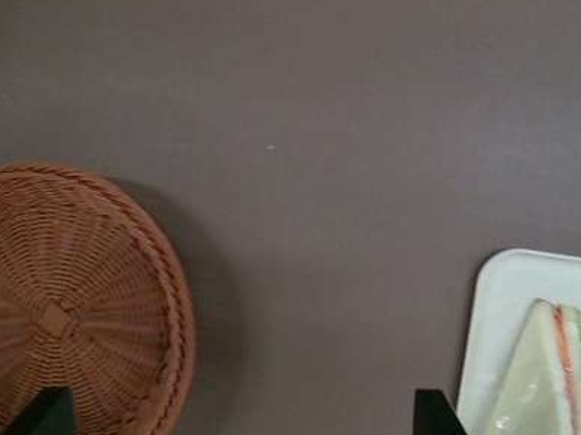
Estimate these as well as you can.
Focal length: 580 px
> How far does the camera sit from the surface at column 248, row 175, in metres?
0.521 metres
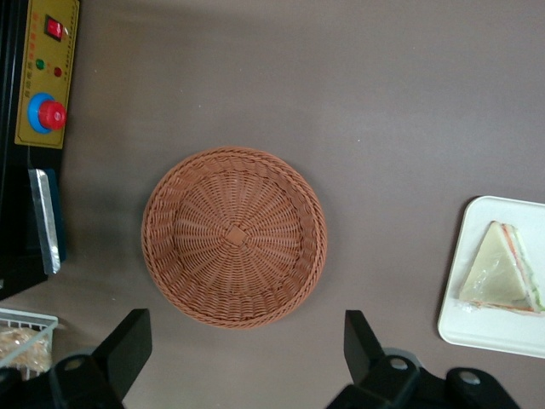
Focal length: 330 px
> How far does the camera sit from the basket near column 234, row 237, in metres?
0.556 metres
